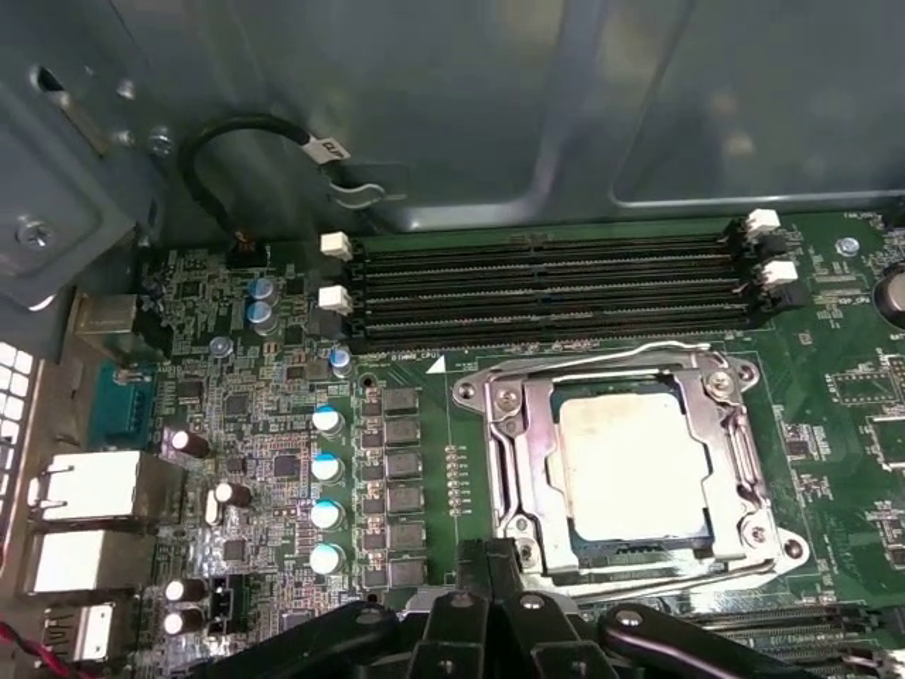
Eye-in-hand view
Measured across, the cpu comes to 4.9 cm.
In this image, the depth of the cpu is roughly 17.0 cm.
